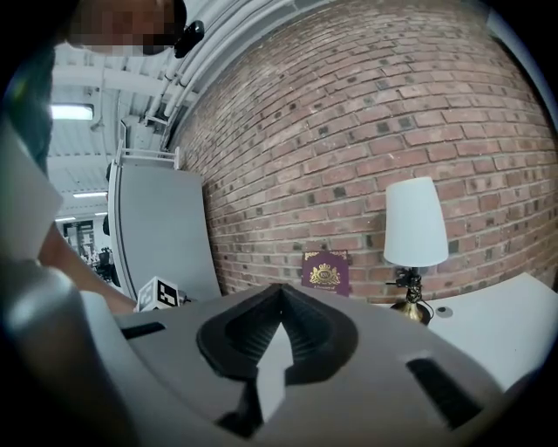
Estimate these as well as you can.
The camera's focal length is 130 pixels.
Question: 10 centimetres — is the surface at <377, 248> closer than that to the camera?
Answer: No.

Question: Camera distance of the surface at <336, 223>, in cm?
Answer: ~42.8 centimetres.

Question: depth of the surface at <207, 223>
In cm, please.
Answer: ~92.5 centimetres.

Question: Between the surface at <209, 167> and the surface at <181, 188>, what's closest to the camera?
Answer: The surface at <181, 188>.

Question: Compared with the surface at <232, 213>, is the surface at <369, 286> farther from the camera?
Answer: No.

Question: Find the real distance, not the image one, between the surface at <232, 213> and the surface at <181, 188>. In cm, please.
Answer: ~35.9 centimetres.

